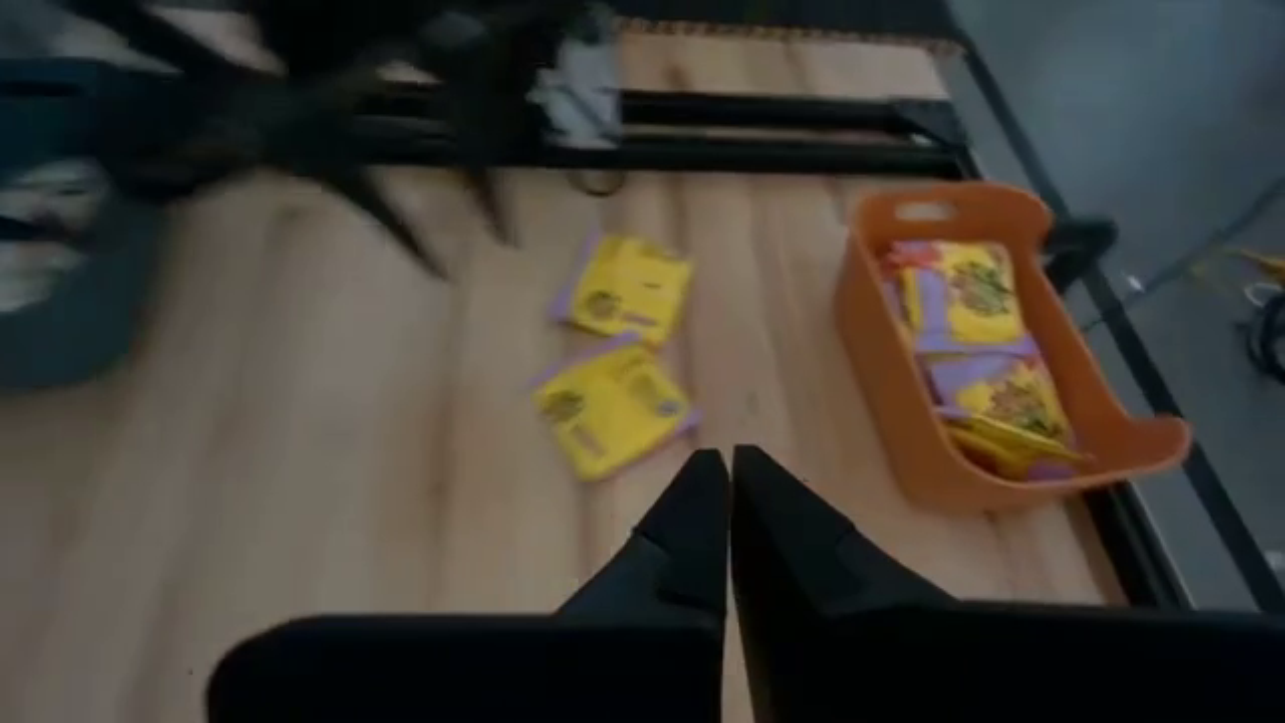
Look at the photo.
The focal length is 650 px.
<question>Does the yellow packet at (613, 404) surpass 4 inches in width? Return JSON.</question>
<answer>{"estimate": false}</answer>
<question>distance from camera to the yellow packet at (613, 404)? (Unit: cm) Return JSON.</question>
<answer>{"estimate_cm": 38.8}</answer>
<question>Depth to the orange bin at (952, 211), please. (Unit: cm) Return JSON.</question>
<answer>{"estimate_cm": 44.0}</answer>
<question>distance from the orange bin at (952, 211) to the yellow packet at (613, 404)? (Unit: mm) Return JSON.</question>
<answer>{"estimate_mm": 266}</answer>
